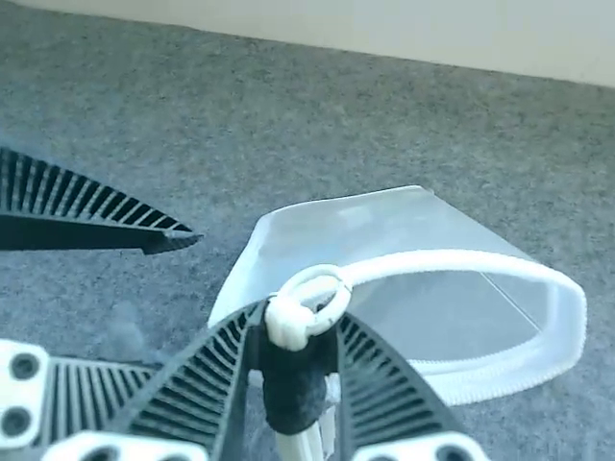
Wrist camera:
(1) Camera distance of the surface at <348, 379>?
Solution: 9.2 centimeters
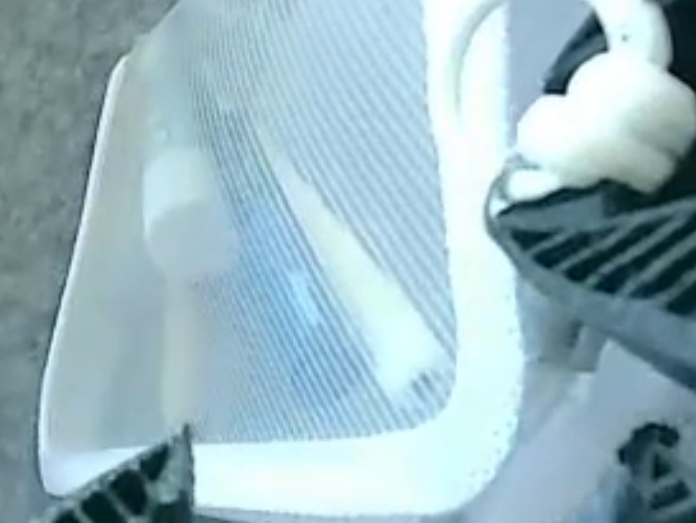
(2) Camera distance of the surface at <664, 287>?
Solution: 9.6 centimeters
